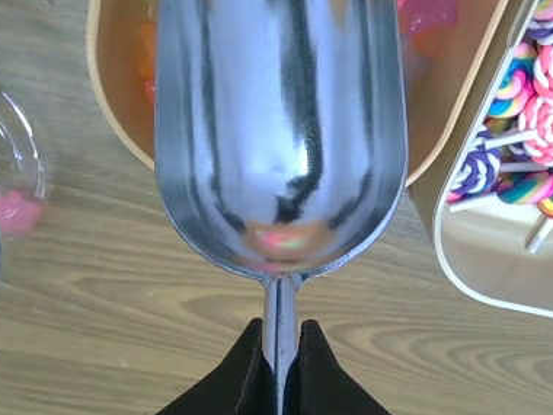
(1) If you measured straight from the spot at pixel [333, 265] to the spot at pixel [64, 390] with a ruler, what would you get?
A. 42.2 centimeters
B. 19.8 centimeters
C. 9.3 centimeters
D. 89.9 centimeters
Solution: B
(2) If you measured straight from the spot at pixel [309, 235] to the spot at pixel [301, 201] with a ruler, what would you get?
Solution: 0.7 centimeters
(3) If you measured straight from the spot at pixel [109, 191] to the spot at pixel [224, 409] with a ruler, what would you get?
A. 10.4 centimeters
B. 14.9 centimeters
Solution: B
